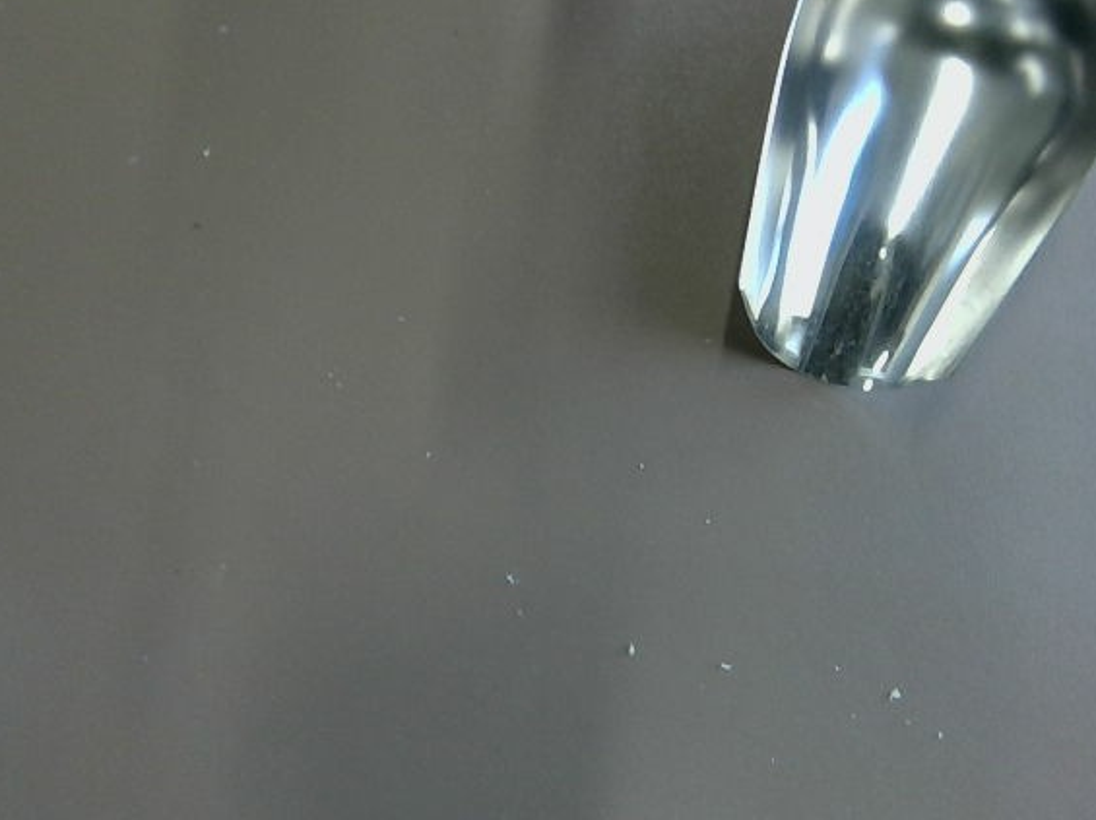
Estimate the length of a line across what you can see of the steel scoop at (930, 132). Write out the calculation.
True size ≈ 9.3 cm
Opposite edges: (776, 81), (1080, 182)
Size in pixels = √((1080 - 776)² + (182 - 81)²) = 320 px
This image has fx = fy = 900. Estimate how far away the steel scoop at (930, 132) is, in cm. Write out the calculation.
Depth = focal length · true size / size in pixels = 900 · 9.3 / 320 = 26.2 cm
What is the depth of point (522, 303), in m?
0.29
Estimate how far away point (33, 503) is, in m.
0.28
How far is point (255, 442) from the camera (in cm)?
28.3
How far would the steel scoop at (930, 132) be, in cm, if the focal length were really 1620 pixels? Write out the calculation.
Depth = focal length · true size / size in pixels = 1620 · 9.3 / 320 = 47.1 cm
